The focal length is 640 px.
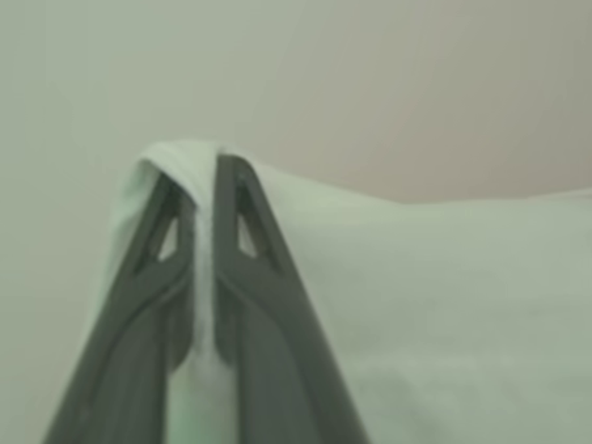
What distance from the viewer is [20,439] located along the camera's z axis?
0.241m

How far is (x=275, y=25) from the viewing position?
0.276m

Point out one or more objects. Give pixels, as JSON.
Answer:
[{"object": "white panel", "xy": [535, 329]}]

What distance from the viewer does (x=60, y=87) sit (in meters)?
0.251

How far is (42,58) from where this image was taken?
0.804 ft

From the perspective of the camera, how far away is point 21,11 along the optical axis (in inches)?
9.31

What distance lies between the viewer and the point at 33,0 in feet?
0.778
